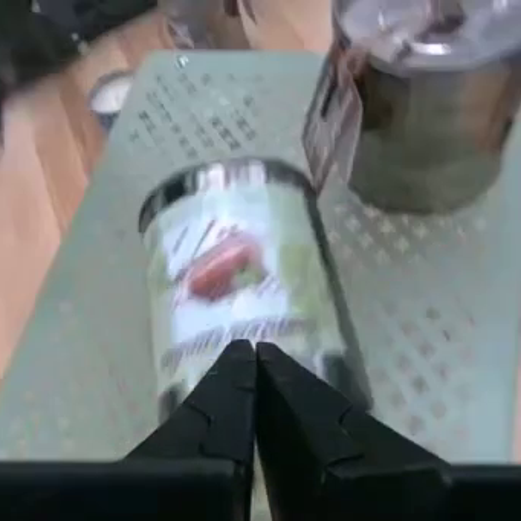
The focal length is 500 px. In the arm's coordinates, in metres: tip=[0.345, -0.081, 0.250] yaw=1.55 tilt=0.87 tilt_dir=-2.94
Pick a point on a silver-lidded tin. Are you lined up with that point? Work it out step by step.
Silver-lidded tin: at (439, 55)
Going straight down, the gripper lands at: (318, 476)
Error right in the image ~ 0.062 m
Error up in the image ~ 0.101 m
Image right, in the arm's axes = (cos(yaw), sin(yaw)) = (cos(1.55), sin(1.55)) = (0.021, 1.000)
Image up, in the arm's axes = (-sin(yaw), cos(yaw)) = (-1.000, 0.021)
Move = error right * image right + error up * image up = 0.062 * (0.021, 1.000) + 0.101 * (-1.000, 0.021) = (-0.100, 0.064) m
Target = tip + move = (0.345, -0.081) + (-0.100, 0.064) = (0.245, -0.017) m
Distance to move = sqrt((-0.100)**2 + 0.064**2) = 0.119 m
Lined up (within 0.02 m)? 0.119 >= 0.02, so no
